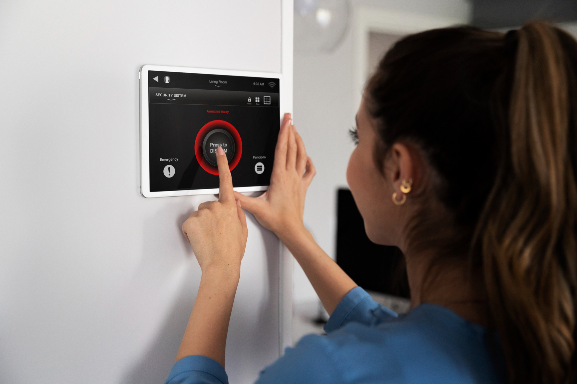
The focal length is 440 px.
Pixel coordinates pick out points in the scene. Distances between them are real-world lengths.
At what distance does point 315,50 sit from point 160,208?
4.30 ft

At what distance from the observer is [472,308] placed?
48 centimetres

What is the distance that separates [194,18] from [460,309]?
0.49 meters

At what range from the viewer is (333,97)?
2.45m

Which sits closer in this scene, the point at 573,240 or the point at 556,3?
the point at 573,240

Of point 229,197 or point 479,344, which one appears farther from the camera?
point 229,197

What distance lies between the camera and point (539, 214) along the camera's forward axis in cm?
40

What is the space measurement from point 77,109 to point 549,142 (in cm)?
50

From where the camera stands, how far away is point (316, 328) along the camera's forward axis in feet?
7.14

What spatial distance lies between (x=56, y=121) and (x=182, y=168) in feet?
0.53

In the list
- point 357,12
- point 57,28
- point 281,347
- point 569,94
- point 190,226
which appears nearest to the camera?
point 569,94

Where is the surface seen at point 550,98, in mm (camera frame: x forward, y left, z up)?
(393, -236, 84)

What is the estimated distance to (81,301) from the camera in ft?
1.79

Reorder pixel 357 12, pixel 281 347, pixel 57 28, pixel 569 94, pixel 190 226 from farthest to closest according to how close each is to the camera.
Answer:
pixel 357 12 > pixel 281 347 > pixel 190 226 > pixel 57 28 > pixel 569 94

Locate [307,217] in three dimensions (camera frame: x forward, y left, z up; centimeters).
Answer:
(244, -11, -14)

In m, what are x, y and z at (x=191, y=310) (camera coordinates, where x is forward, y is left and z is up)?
(0.62, 0.14, -0.17)

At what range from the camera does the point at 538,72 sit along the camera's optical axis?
399 millimetres

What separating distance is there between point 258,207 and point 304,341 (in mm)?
239

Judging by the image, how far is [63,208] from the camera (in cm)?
52

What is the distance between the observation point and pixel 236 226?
24.2 inches

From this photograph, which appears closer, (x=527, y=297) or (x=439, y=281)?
(x=527, y=297)

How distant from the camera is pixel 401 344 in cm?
44

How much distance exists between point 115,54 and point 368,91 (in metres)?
0.32
